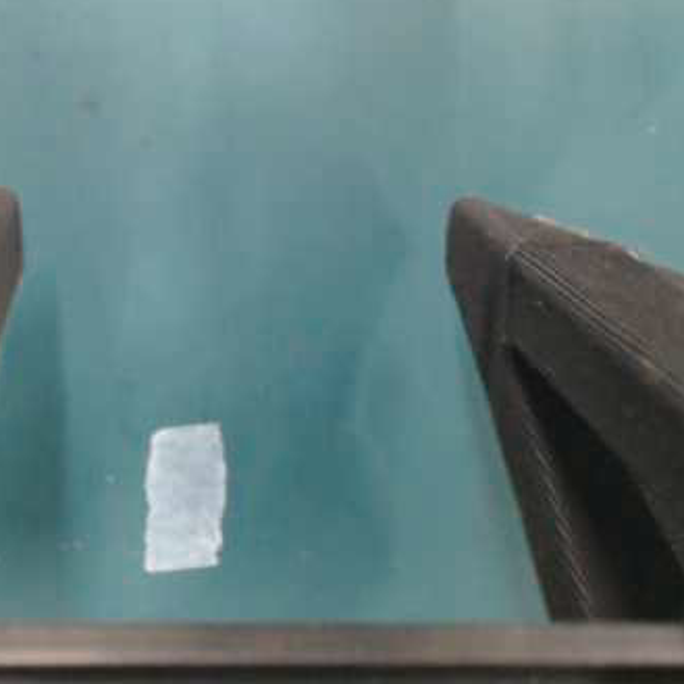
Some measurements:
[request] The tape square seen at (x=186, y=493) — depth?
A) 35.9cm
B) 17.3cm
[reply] B
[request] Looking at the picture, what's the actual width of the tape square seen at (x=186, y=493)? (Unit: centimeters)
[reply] 1.1cm
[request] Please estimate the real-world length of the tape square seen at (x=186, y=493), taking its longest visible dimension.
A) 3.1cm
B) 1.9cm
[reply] B
